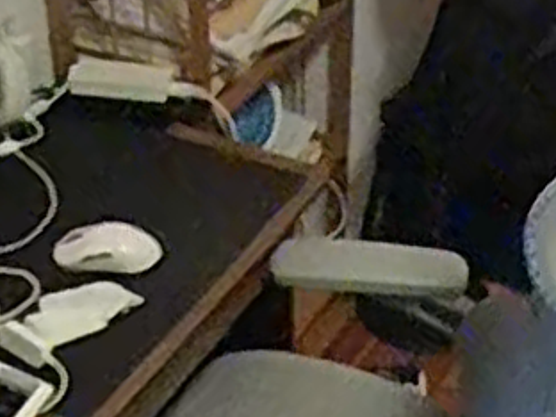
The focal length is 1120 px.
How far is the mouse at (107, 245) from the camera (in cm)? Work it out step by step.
Endpoints: (53, 246), (163, 253)
Physical span ~ 12.5 cm
Apparent span = sqrt((163 - 53)**2 + (253 - 246)**2) = 110 px
Depth = focal length * physical span / apparent span = 1120 * 12.5 / 110 = 127.3 cm
